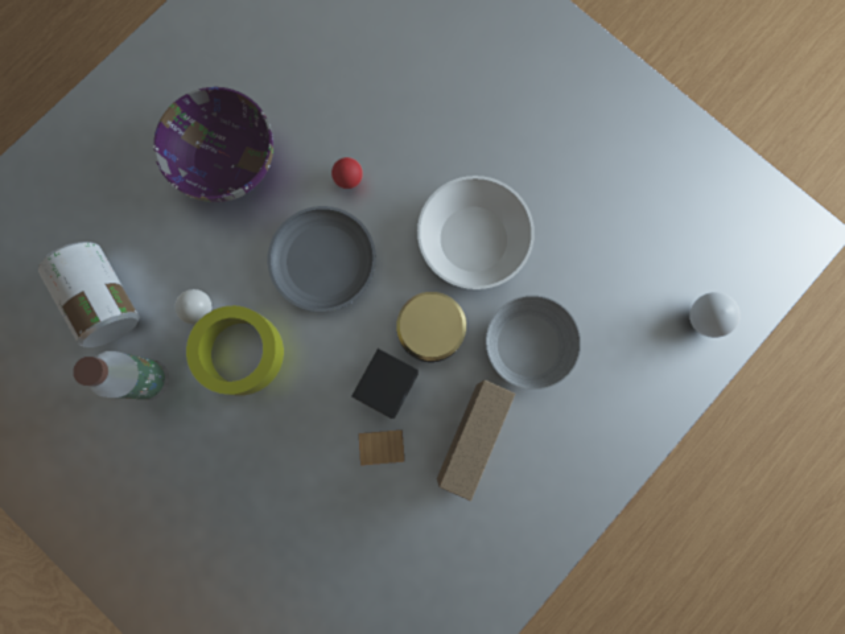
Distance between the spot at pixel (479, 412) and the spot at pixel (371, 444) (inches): 6.2
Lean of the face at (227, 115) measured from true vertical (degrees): 44
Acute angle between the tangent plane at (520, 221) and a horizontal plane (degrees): 54
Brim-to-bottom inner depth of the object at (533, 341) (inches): 1.5
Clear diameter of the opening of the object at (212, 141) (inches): 5.5
